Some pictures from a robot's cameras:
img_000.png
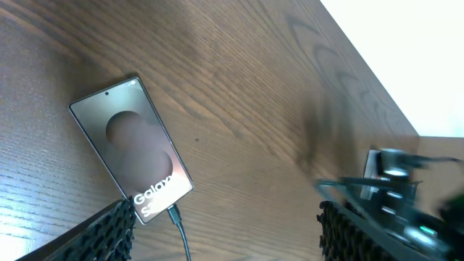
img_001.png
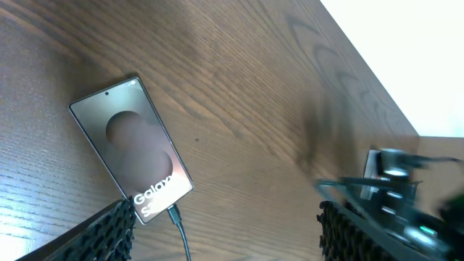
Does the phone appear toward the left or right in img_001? Left.
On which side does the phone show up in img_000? Left.
